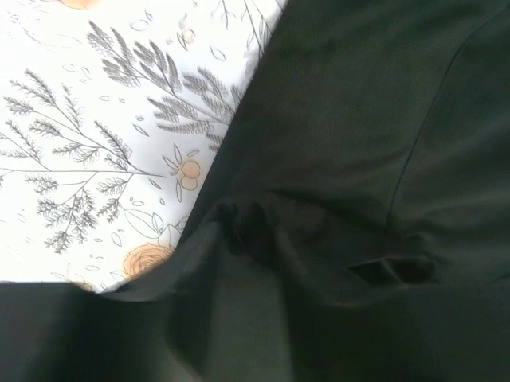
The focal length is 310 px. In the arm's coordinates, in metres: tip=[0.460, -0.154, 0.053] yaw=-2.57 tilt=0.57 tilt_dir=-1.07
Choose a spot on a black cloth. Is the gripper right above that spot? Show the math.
Black cloth: at (343, 252)
Spot straight below the gripper: (244, 216)
Gap right in the picture ~ 0.055 m
Gap up in the picture ~ -0.022 m
Picture right, in the arm's axes = (cos(yaw), sin(yaw)) = (cos(-2.57), sin(-2.57)) = (-0.841, -0.541)
Picture up, in the arm's axes = (-sin(yaw), cos(yaw)) = (0.541, -0.841)
Move = gap right * picture right + gap up * picture up = 0.055 * (-0.841, -0.541) + (-0.022) * (0.541, -0.841) = (-0.058, -0.011) m
New position = tip + move = (0.460, -0.154) + (-0.058, -0.011) = (0.402, -0.165) m
Distance to move = sqrt((-0.058)**2 + (-0.011)**2) = 0.059 m
Lined up (within 0.02 m)? 0.059 >= 0.02, so no
